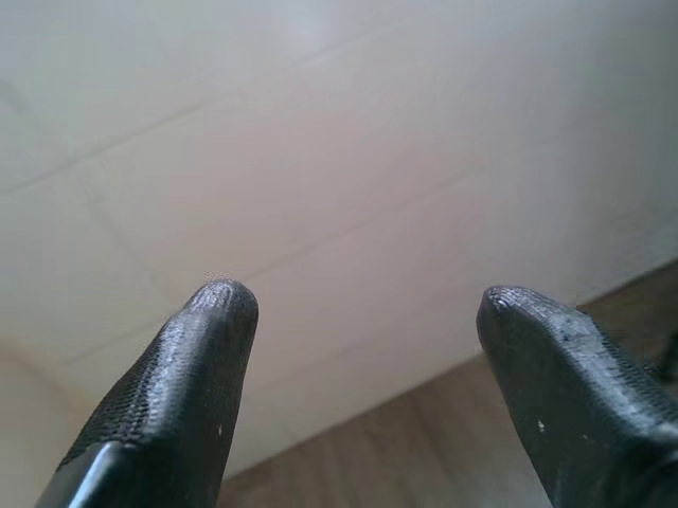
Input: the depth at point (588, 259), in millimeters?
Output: 901 mm
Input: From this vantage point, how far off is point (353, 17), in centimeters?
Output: 48.3 cm
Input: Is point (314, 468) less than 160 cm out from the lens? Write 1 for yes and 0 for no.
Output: 1
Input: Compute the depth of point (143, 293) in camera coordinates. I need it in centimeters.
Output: 60.3 cm
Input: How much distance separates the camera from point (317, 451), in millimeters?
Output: 897 mm
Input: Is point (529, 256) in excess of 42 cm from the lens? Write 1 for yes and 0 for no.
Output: 1
